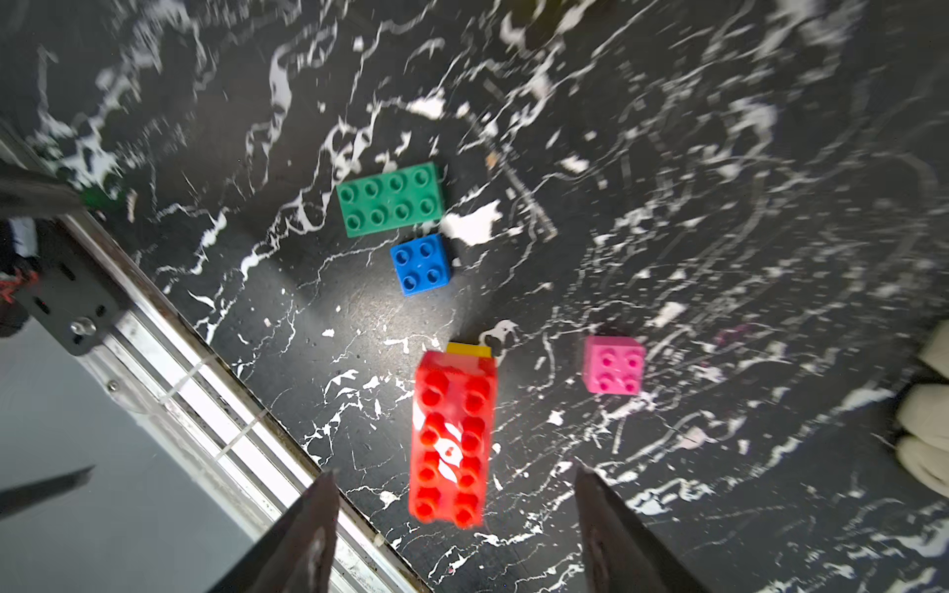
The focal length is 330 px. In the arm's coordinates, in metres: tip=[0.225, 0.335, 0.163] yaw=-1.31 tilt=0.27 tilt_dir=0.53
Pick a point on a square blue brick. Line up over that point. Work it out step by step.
Square blue brick: at (420, 258)
Going straight down, the gripper lands at: (469, 425)
Offset right in the picture ~ -0.037 m
Offset up in the picture ~ 0.051 m
Picture right, in the arm's axes = (cos(yaw), sin(yaw)) = (cos(-1.31), sin(-1.31)) = (0.258, -0.966)
Picture up, in the arm's axes = (-sin(yaw), cos(yaw)) = (0.966, 0.258)
Move = offset right * picture right + offset up * picture up = -0.037 * (0.258, -0.966) + 0.051 * (0.966, 0.258) = (0.040, 0.049) m
Goal = tip + move = (0.225, 0.335) + (0.040, 0.049) = (0.265, 0.384) m
Distance to move = sqrt(0.040**2 + 0.049**2) = 0.063 m
Lined up before moving (within 0.02 m)? 0.063 >= 0.02, so no
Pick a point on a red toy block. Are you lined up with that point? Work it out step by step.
Red toy block: at (456, 379)
Going straight down, the gripper lands at: (469, 425)
Offset right in the picture ~ -0.005 m
Offset up in the picture ~ 0.018 m
Picture right, in the arm's axes = (cos(yaw), sin(yaw)) = (cos(-1.31), sin(-1.31)) = (0.258, -0.966)
Picture up, in the arm's axes = (-sin(yaw), cos(yaw)) = (0.966, 0.258)
Move = offset right * picture right + offset up * picture up = -0.005 * (0.258, -0.966) + 0.018 * (0.966, 0.258) = (0.016, 0.009) m
Goal = tip + move = (0.225, 0.335) + (0.016, 0.009) = (0.241, 0.344) m
Distance to move = sqrt(0.016**2 + 0.009**2) = 0.018 m
Lined up (within 0.02 m)? 0.018 < 0.02, so yes
